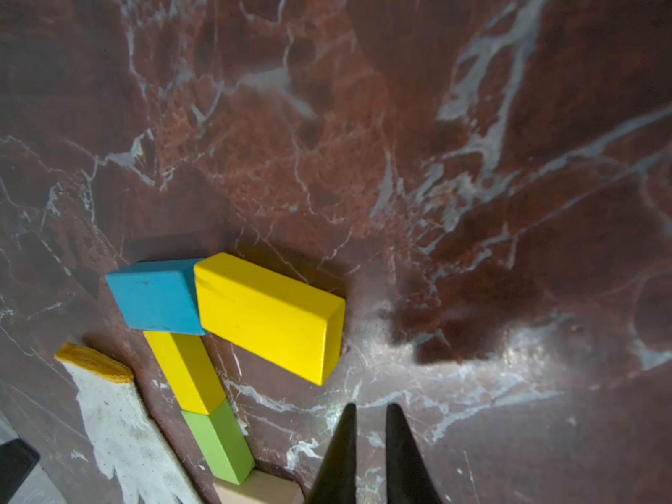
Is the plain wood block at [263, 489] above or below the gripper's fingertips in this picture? The plain wood block at [263, 489] appears below the gripper's fingertips in the picture.
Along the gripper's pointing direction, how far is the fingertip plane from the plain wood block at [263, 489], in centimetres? The forward offset of the plain wood block at [263, 489] from the gripper's fingertips along the gripper's axis is 2.8 cm.
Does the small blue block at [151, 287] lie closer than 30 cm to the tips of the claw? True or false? True
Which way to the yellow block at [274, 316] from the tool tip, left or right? With the gripper as reference, the yellow block at [274, 316] sits to the left.
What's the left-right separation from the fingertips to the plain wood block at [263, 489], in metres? The sideways correction needed to align the end effector with the plain wood block at [263, 489] is 0.064 m left.
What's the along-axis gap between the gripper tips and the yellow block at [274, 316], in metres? To be level with the yellow block at [274, 316], the gripper must still advance 0.020 m.
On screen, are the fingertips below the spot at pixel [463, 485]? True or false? False.
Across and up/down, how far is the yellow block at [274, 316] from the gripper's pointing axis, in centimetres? To center the yellow block at [274, 316] on the tool axis, the gripper moves 3.6 cm left and 2.3 cm up.
